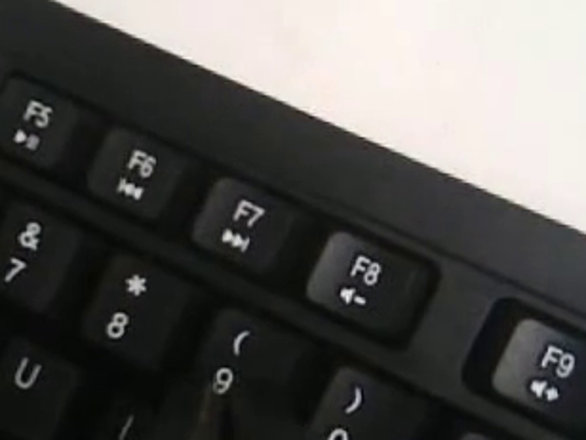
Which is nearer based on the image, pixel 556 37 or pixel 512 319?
pixel 512 319

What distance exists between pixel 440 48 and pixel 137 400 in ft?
0.254

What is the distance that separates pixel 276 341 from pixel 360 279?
1.6 cm

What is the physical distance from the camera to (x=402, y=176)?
0.143 m

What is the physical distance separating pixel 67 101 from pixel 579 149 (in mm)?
83

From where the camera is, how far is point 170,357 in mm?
142

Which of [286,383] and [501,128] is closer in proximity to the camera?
[286,383]

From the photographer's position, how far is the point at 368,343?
14.0 centimetres

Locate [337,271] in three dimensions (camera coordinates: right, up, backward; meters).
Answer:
(0.007, -0.008, -0.140)

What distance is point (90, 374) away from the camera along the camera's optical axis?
0.144 m

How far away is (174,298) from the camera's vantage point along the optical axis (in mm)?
143

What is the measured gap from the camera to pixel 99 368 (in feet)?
0.473

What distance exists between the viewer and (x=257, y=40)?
0.166 meters

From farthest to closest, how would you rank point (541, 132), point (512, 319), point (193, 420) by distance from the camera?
point (541, 132)
point (512, 319)
point (193, 420)

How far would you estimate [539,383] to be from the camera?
0.134 m

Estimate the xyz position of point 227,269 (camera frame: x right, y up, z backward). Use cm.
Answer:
(-1.0, -0.8, -14.3)

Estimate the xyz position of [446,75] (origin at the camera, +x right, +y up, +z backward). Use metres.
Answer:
(0.026, 0.024, -0.162)

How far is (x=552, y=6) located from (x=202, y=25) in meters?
0.059

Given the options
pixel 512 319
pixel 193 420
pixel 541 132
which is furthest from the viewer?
pixel 541 132

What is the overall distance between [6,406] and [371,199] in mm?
66

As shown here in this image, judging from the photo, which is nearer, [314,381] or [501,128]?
[314,381]

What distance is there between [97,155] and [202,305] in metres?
0.029

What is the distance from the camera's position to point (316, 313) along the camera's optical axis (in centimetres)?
14.1
